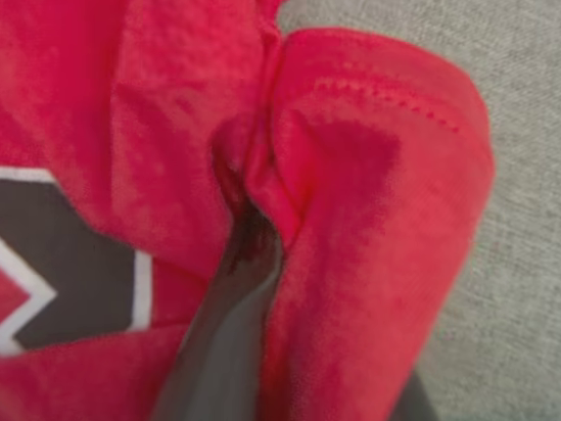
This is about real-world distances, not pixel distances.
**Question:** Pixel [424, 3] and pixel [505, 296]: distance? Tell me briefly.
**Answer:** Roughly 0.069 m in a straight line.

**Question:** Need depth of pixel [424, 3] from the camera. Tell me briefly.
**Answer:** Close to 0.111 m.

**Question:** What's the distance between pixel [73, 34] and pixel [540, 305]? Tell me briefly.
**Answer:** 0.118 m

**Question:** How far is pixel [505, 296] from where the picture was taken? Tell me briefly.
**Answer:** 0.114 m.

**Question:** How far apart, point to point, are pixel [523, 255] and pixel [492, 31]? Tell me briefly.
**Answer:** 0.052 m

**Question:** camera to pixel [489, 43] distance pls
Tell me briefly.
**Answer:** I'd estimate 0.113 m.

